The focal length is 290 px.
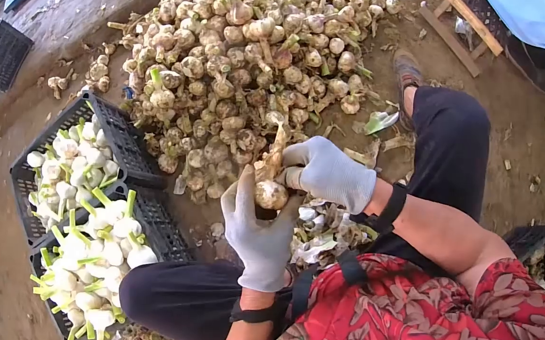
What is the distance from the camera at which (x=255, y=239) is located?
34.5 cm

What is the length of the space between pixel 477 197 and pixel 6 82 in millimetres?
1541

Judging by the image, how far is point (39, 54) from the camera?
85.7 centimetres

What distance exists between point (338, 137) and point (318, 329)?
0.549 meters

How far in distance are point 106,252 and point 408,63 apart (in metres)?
0.882

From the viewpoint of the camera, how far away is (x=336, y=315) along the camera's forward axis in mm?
321

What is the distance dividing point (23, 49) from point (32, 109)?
0.286 m

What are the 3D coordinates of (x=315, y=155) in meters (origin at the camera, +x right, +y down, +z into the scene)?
(0.049, -0.016, 0.334)

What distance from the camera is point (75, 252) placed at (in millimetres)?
538

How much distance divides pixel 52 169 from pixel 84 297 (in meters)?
0.339

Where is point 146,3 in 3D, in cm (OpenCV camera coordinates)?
(-43.1, -59.2, 85.1)

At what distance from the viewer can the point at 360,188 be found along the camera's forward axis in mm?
322

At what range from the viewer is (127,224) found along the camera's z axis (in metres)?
0.536

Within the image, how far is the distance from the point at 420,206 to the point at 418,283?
96 mm

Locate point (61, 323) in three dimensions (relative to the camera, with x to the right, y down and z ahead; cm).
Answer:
(-52.9, 44.3, 55.7)

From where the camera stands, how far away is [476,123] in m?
0.344

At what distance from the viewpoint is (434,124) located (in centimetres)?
40.2

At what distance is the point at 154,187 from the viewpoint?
0.742 meters

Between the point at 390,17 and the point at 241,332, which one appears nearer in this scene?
the point at 241,332
